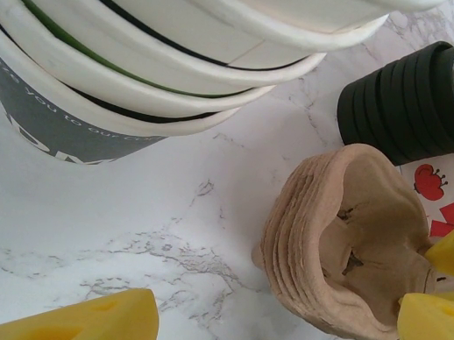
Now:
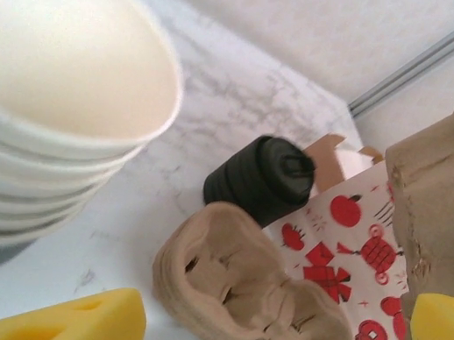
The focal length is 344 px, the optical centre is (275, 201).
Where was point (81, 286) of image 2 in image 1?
[199, 197]
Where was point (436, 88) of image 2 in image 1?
out of view
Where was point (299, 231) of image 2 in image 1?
[441, 177]
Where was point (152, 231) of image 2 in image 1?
[279, 144]
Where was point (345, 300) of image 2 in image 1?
out of view
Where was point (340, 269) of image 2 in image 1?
out of view
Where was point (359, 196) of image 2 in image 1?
out of view
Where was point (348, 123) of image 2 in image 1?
out of view
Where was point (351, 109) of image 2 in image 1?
out of view
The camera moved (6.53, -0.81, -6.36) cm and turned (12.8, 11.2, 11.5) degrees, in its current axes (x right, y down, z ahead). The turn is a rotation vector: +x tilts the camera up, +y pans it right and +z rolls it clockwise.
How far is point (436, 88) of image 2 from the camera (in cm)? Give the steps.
In image 1: out of view, so can't triangulate
Estimated depth ~ 80.8 cm
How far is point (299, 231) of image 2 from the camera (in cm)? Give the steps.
In image 1: (441, 177)
Lens distortion: small
Without the rotation = (441, 177) rotated by (-12.8, -11.2, -11.5) degrees = (365, 229)
Parallax in x = 365 - 299 = 66 px
Pixels from centre = 365 - 275 = 90 px
Depth = (focal length * move right - pixels from centre * move ahead) / parallax = (344 * 6.53 - 90 * (-6.36)) / 66 = (2246.32 - (-572.4)) / 66 = 2818.72 / 66 = 42.7 cm
